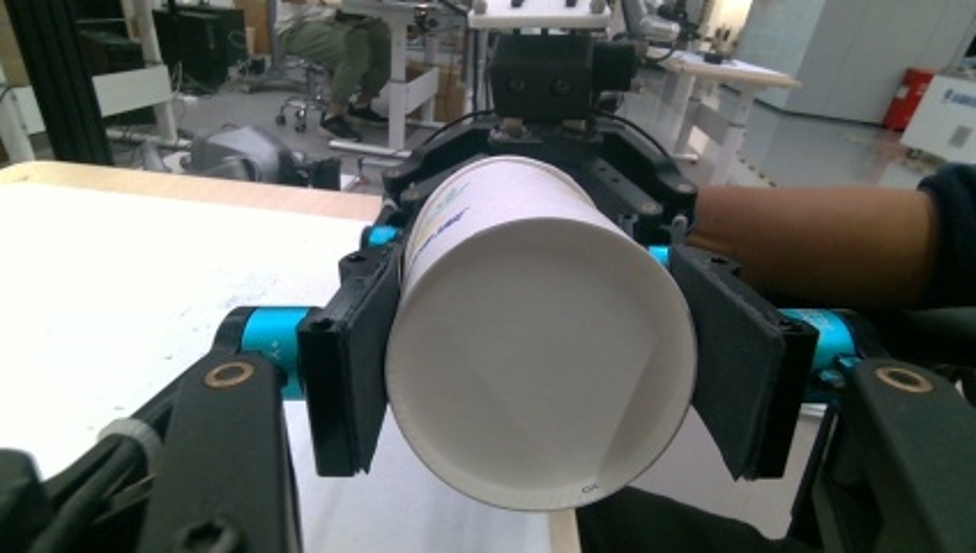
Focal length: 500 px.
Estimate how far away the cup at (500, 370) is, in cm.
8.8
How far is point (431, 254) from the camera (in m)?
0.089
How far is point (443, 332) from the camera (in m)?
0.086
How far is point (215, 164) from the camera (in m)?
1.809
